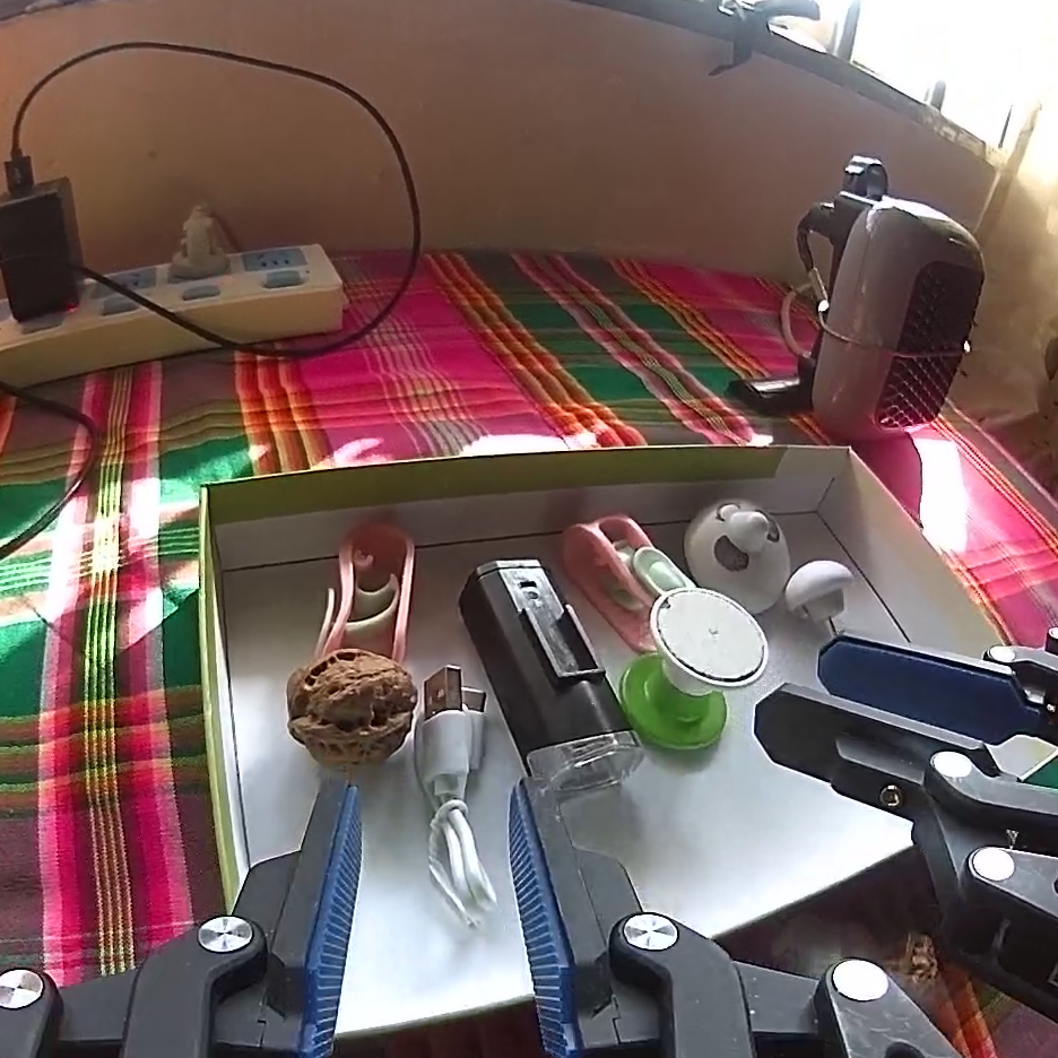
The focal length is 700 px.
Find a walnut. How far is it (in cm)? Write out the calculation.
Location: (353, 699)
Edges: (287, 707), (414, 707)
Size in the image = 414 − 287 = 127 px
Physical size ≈ 3.0 cm
Distance = focal length × physical size ÷ size in the image = 700 × 3.0 ÷ 127 = 16.5 cm
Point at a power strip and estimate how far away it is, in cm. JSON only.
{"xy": [271, 289], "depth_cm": 30.7}
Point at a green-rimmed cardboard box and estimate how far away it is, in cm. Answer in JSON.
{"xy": [723, 835], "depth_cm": 16.6}
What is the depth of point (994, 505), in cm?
30.1
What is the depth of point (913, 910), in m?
0.137
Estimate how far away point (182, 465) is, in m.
0.249
